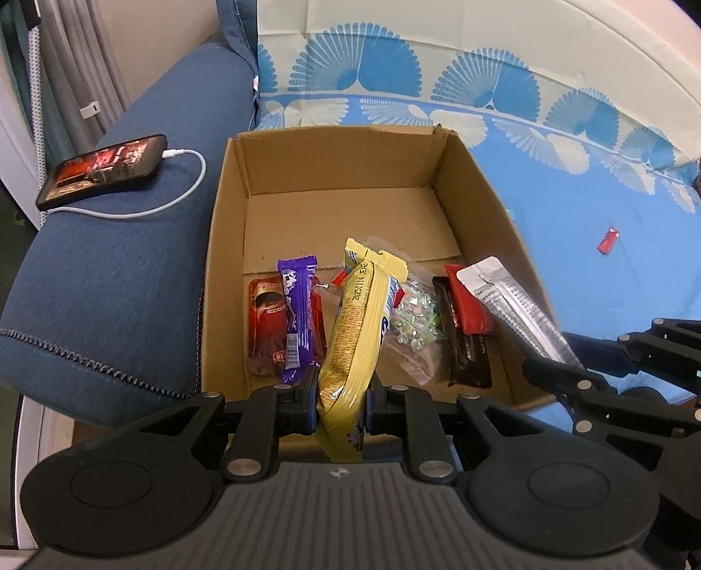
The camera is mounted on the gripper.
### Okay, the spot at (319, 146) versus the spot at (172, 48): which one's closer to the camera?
The spot at (319, 146) is in front.

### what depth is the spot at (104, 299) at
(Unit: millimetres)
Maybe 215 millimeters.

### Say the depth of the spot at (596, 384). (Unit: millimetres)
Depth: 115 millimeters.

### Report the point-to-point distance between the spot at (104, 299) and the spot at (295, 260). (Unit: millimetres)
Approximately 187 millimeters.

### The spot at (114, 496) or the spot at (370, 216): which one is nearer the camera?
The spot at (114, 496).

